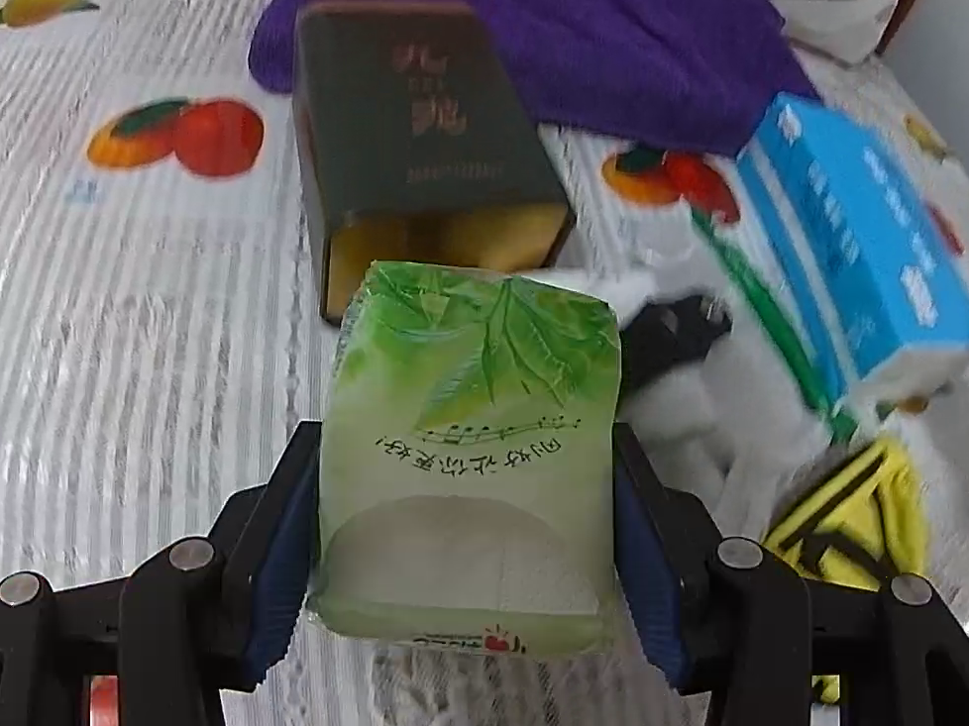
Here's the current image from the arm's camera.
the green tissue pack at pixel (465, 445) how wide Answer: 2.0 in.
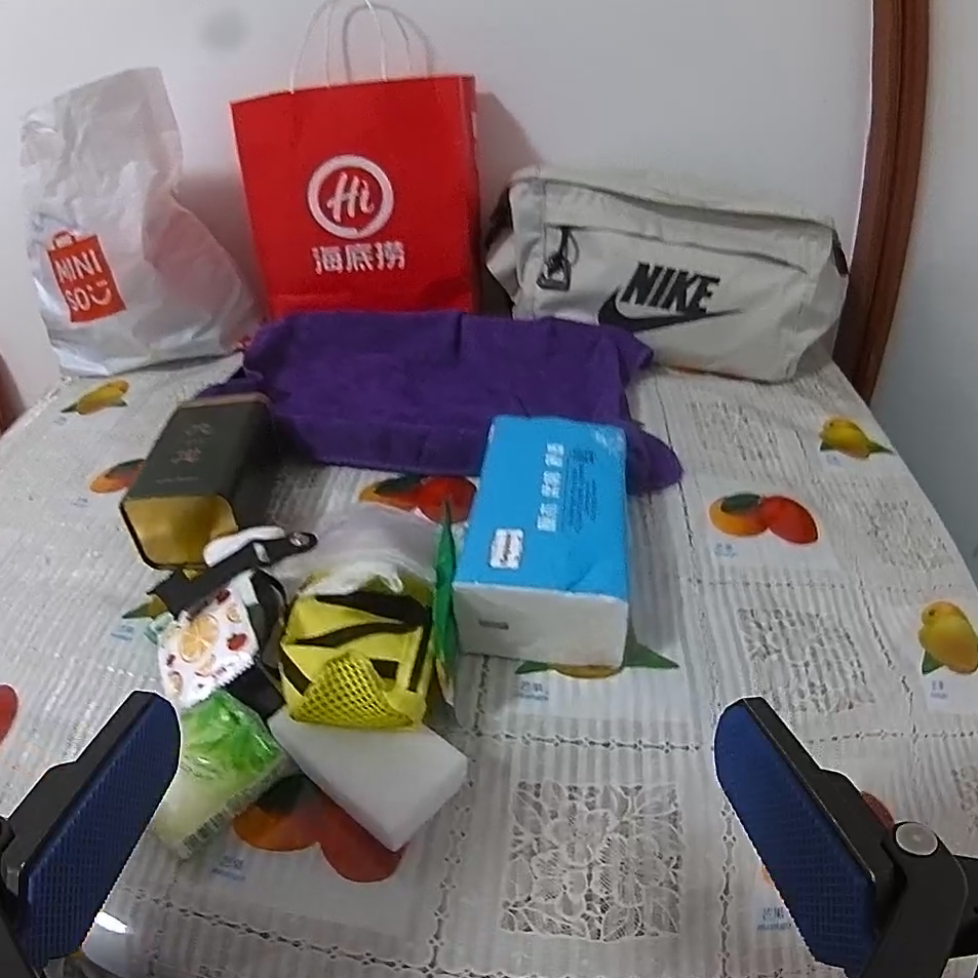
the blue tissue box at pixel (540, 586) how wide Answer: 3.3 in.
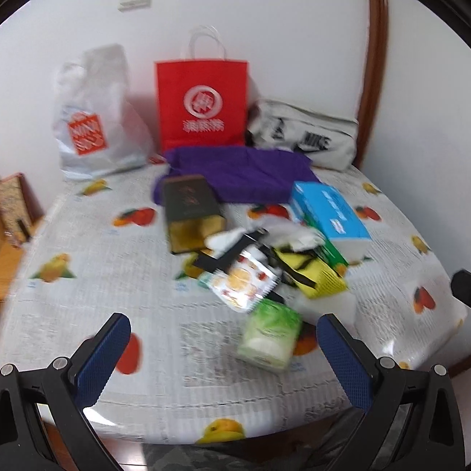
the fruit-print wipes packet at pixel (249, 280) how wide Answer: 2.5 in.
